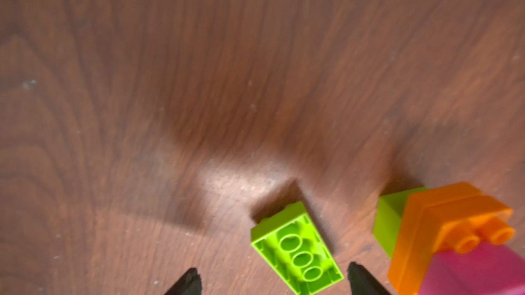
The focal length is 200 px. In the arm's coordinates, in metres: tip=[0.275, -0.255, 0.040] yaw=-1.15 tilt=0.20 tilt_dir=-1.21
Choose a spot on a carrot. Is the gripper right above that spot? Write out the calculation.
Carrot: pixel (457, 247)
Spot straight below the gripper: (271, 242)
Gap right in the image ~ 0.073 m
Gap up in the image ~ 0.021 m (as if seen from straight overhead; perspective puts the point's pixel below the landing spot)
Image right, in the arm's axes = (cos(yaw), sin(yaw)) = (cos(-1.15), sin(-1.15)) = (0.408, -0.913)
Image up, in the arm's axes = (-sin(yaw), cos(yaw)) = (0.913, 0.408)
Move = gap right * image right + gap up * image up = 0.073 * (0.408, -0.913) + 0.021 * (0.913, 0.408) = (0.049, -0.058) m
New position = tip + move = (0.275, -0.255) + (0.049, -0.058) = (0.324, -0.313) m
Distance to move = sqrt(0.049**2 + (-0.058)**2) = 0.076 m
Lined up (within 0.02 m)? 0.076 >= 0.02, so no
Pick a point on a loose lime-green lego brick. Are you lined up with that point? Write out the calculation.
Loose lime-green lego brick: pixel (296, 250)
Spot straight below the gripper: (271, 242)
Gap right in the image ~ 0.016 m
Gap up in the image ~ -0.010 m
Image right, in the arm's axes = (cos(yaw), sin(yaw)) = (cos(-1.15), sin(-1.15)) = (0.408, -0.913)
Image up, in the arm's axes = (-sin(yaw), cos(yaw)) = (0.913, 0.408)
Move = gap right * image right + gap up * image up = 0.016 * (0.408, -0.913) + (-0.010) * (0.913, 0.408) = (-0.003, -0.019) m
New position = tip + move = (0.275, -0.255) + (-0.003, -0.019) = (0.272, -0.274) m
Distance to move = sqrt((-0.003)**2 + (-0.019)**2) = 0.019 m
Lined up (within 0.02 m)? 0.019 < 0.02, so yes
